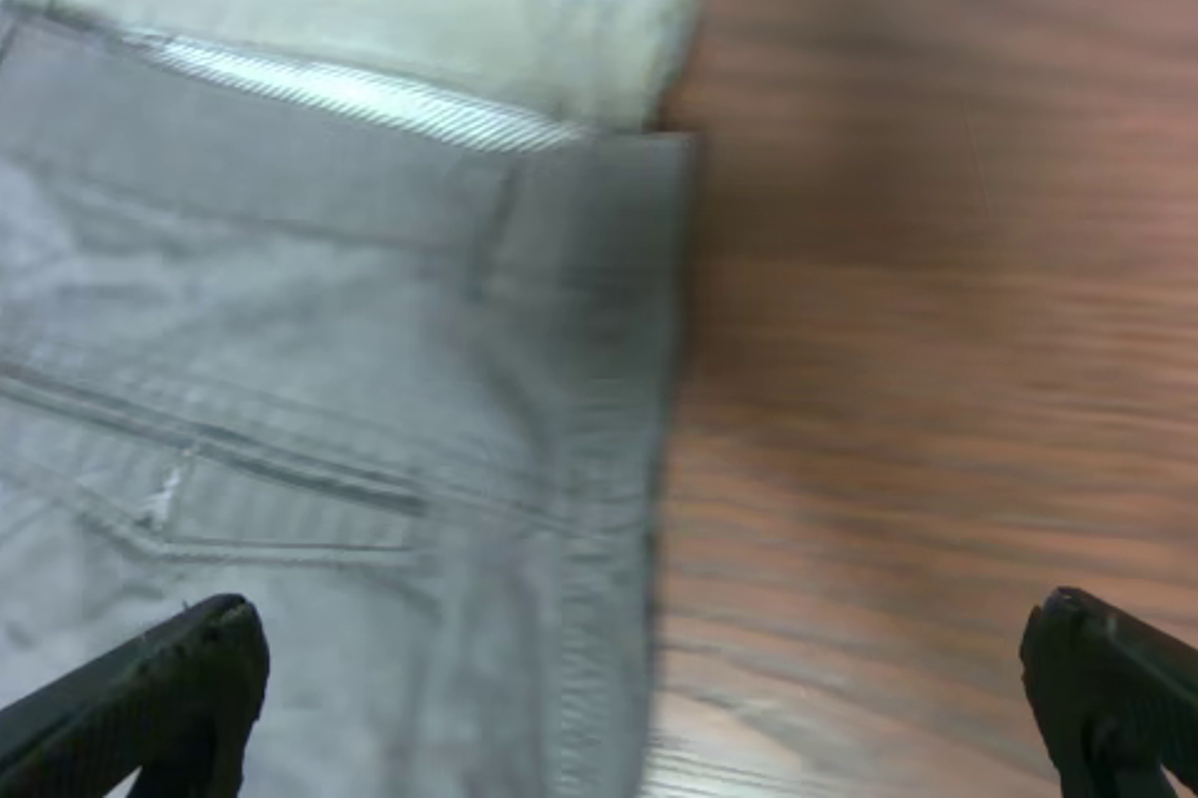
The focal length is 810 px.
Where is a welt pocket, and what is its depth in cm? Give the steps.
Pixel: (200, 487)
Edges: (160, 551), (198, 417)
Size in pixels = sqrt((198 - 160)^2 + (551 - 417)^2) = 139 px
True size ≈ 3.6 cm
Distance from the camera = focal length * true size / size in pixels = 810 * 3.6 / 139 = 21.0 cm
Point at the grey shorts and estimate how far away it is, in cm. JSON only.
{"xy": [260, 335], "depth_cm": 22.4}
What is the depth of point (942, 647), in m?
0.22
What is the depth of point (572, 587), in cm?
21.3
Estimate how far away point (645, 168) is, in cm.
24.5
